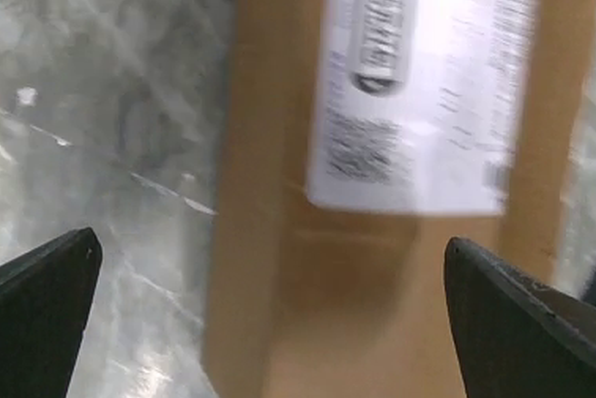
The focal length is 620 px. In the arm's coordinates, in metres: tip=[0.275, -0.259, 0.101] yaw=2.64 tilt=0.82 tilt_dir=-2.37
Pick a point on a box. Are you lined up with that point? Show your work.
Box: pixel (406, 139)
Going straight down, the gripper lands at: (238, 221)
Error right in the image ≈ 0.040 m
Error up in the image ≈ 0.025 m
Image right, in the arm's axes = (cos(yaw), sin(yaw)) = (cos(2.64), sin(2.64)) = (-0.877, 0.481)
Image up, in the arm's axes = (-sin(yaw), cos(yaw)) = (-0.481, -0.877)
Move = error right × image right + error up × image up = 0.040 × (-0.877, 0.481) + 0.025 × (-0.481, -0.877) = (-0.047, -0.003) m
New position = tip + move = (0.275, -0.259) + (-0.047, -0.003) = (0.228, -0.262) m
Length of the move = √((-0.047)² + (-0.003)²) = 0.047 m
Lined up (within 0.02 m)? 0.047 ≥ 0.02, so no
